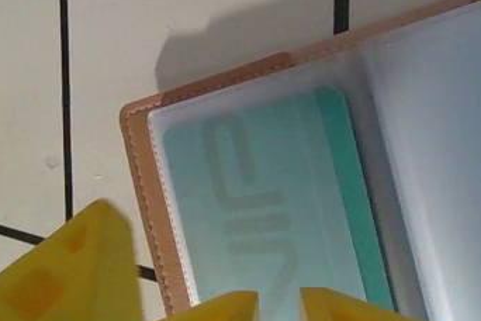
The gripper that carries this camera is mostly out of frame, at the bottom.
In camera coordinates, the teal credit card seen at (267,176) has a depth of 13 cm.
